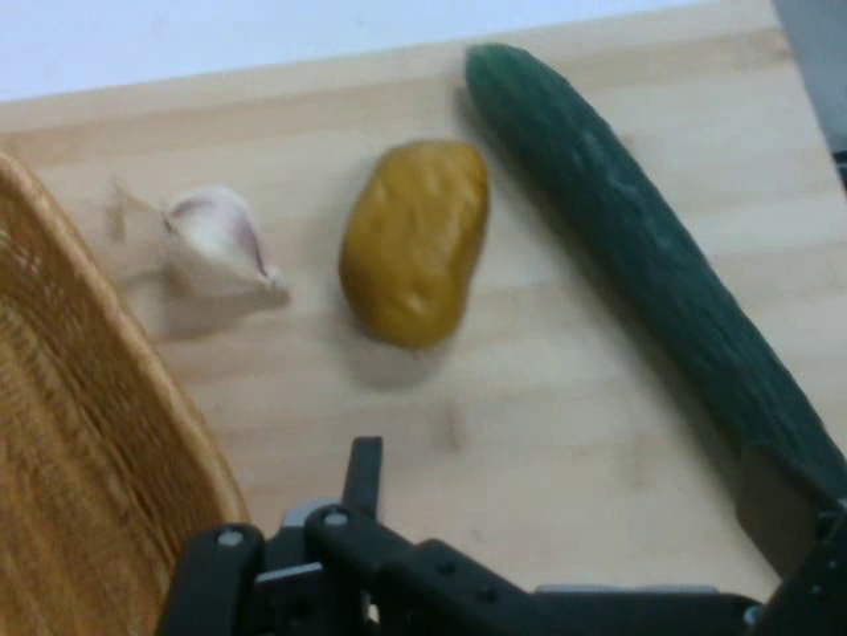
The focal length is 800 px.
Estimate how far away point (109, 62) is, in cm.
42.2
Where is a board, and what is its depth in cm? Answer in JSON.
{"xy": [551, 447], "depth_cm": 33.9}
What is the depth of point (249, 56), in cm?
42.0
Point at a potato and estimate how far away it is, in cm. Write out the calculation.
Location: (416, 228)
Opposite edges: (386, 341), (439, 140)
Apparent size = √((439 − 386)² + (341 − 140)²) = 208 px
Physical size ≈ 8.9 cm
Distance = focal length × physical size / apparent size = 800 × 8.9 / 208 = 34.2 cm
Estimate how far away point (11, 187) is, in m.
0.303
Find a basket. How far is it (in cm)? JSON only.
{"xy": [113, 467], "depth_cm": 33.2}
